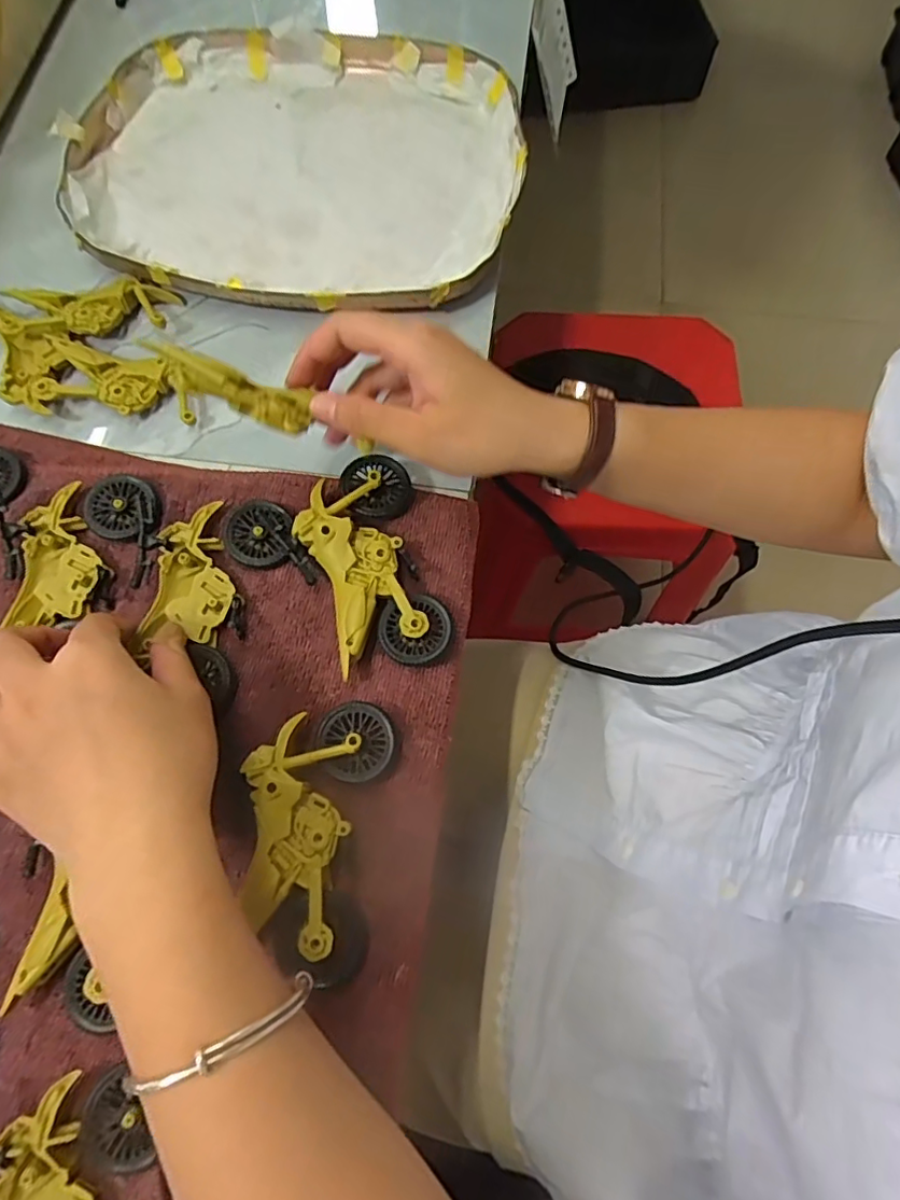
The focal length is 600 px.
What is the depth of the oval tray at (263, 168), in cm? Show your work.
Opposite edges: (55, 126), (525, 165)
Physical size ≈ 31.9 cm
Apparent size = √((525 - 55)² + (165 - 126)²) = 472 px
Depth = focal length · physical size / apparent size = 600 · 31.9 / 472 = 40.6 cm
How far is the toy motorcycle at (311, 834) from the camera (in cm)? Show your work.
Opposite edges: (305, 712), (311, 974)
Physical size ≈ 11.8 cm
Apparent size = √((311 - 305)² + (974 - 712)²) = 262 px
Depth = focal length · physical size / apparent size = 600 · 11.8 / 262 = 27.0 cm
